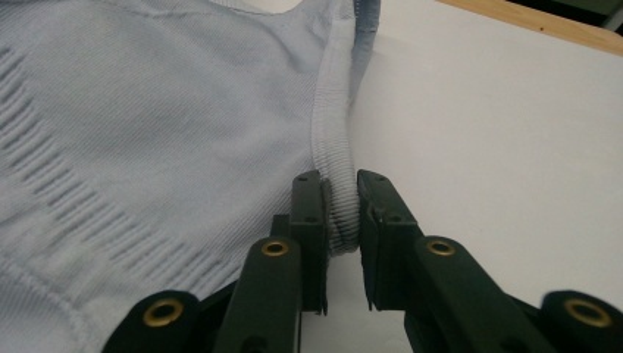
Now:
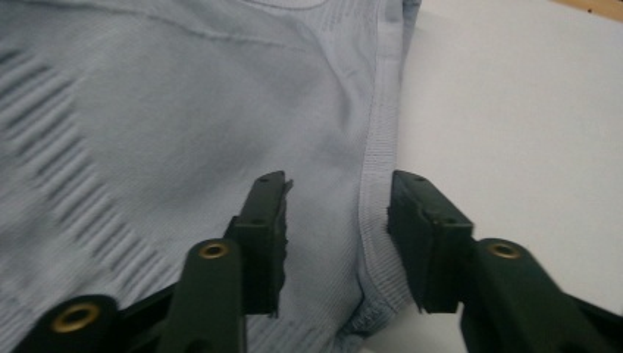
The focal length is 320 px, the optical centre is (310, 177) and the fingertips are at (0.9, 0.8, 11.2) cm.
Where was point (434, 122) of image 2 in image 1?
[394, 130]
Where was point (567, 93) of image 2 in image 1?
[518, 101]
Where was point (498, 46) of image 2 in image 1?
[454, 62]
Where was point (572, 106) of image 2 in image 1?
[521, 112]
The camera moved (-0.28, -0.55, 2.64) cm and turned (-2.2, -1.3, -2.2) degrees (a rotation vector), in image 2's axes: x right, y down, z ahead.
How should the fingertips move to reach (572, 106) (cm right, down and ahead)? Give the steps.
In image 1: (521, 112)
Lens distortion: small
With the camera's turn undone = (521, 112) rotated by (2.2, 1.3, 2.2) degrees = (536, 106)
Disparity in x = 536 - 572 = -36 px
Pixels from centre = 536 - 310 = 226 px
Depth = (focal length * move right - pixels from centre * move ahead) / disparity = (320 * (-0.28) - 226 * 2.64) / (-36) = (-89.6 - 596.64) / (-36) = -686.24 / (-36) = 19.1 cm
Right of the camera: about 15.8 cm
Down from the camera: about -4.3 cm
From the fingertips = (right, down, depth) - fingertips = (15.8, -4.3, 19.1) - (0.9, 0.8, 11.2) = (14.9, -5.1, 7.9) cm
Between the fingers? no
